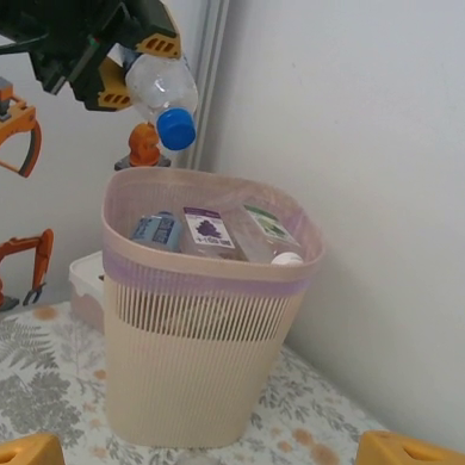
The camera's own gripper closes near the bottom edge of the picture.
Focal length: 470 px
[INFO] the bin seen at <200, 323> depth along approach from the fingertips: 35.5 cm
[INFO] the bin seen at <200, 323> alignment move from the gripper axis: left by 0.8 cm, down by 18.2 cm
